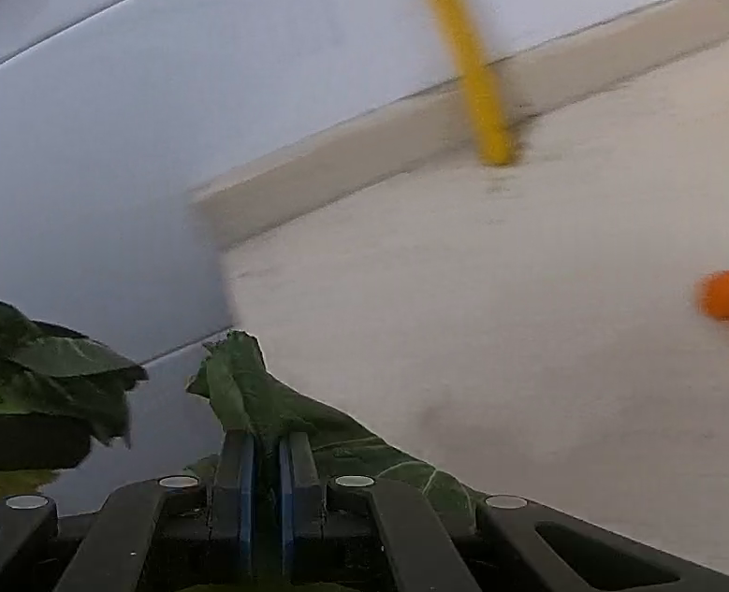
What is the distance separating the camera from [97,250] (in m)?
0.441

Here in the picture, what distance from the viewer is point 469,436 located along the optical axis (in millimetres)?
296

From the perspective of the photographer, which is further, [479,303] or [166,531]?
[479,303]

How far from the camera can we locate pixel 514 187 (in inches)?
16.17

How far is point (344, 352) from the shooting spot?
35.4 centimetres

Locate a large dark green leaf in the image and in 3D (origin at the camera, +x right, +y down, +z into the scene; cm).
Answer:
(249,381), at (-2.6, 1.9, 15.4)

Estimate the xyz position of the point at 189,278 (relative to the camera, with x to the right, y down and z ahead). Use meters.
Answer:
(-0.122, -0.012, 0.476)

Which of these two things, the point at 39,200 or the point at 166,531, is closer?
the point at 166,531

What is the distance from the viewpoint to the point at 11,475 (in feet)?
0.689

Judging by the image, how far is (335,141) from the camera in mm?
430

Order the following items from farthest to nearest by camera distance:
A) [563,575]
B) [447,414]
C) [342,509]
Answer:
[447,414]
[342,509]
[563,575]

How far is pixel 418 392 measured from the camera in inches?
12.70

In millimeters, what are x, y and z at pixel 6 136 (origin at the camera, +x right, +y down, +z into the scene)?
(-214, -97, 373)

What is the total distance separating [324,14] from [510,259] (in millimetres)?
180

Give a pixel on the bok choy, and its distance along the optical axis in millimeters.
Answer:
(19, 353), 224 millimeters

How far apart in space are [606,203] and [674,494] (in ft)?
0.604

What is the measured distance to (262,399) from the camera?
150 millimetres

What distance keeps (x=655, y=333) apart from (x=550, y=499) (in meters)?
0.097

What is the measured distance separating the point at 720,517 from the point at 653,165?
0.228 metres
